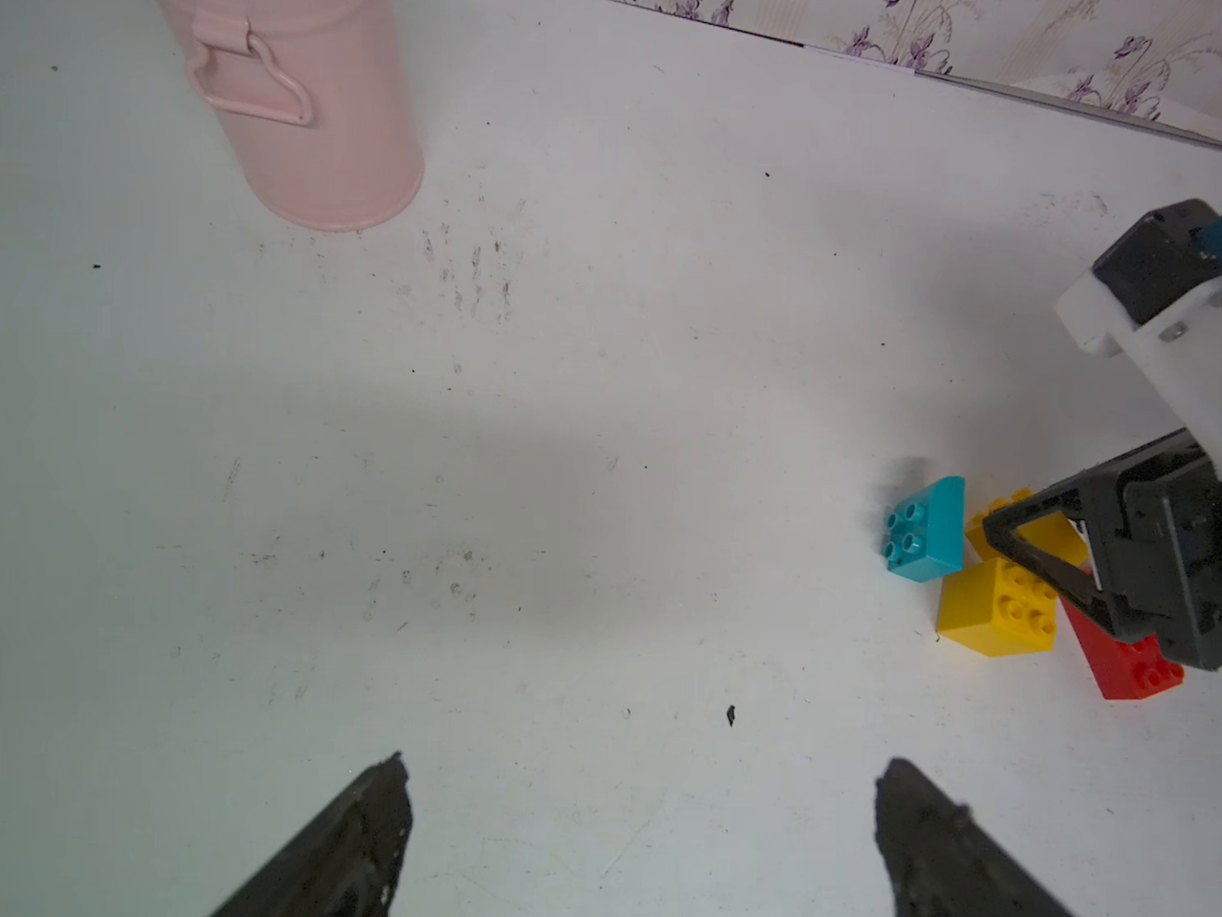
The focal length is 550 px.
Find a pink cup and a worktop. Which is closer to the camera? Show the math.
Pink cup: at (315, 110), depth ~ 24.4 cm
Worktop: at (546, 502), depth ~ 27.5 cm
Comparison: 24.4 < 27.5
Closer to the camera: pink cup
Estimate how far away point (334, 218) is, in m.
0.295
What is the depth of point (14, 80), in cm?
29.6
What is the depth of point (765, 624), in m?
0.274
